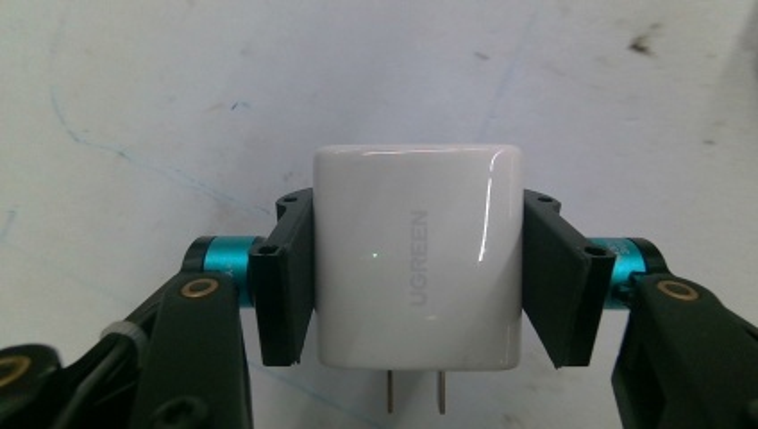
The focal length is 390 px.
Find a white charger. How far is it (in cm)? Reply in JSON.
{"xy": [419, 204], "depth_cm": 8.6}
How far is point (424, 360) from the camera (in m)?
0.087
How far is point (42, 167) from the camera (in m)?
0.159
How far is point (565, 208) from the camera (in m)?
0.143
